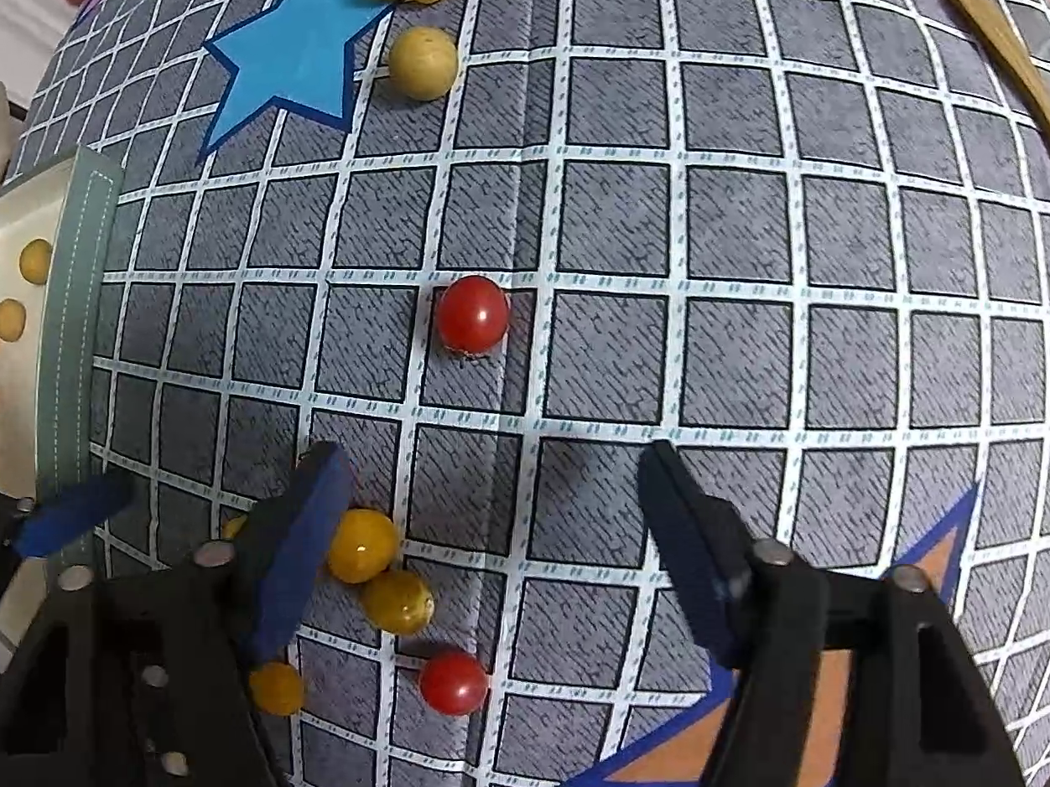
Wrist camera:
Determine the physical width of the lone red tomato. Use inches. Number only.
=> 0.9
the blue star or the lone red tomato nearer to camera
=> lone red tomato
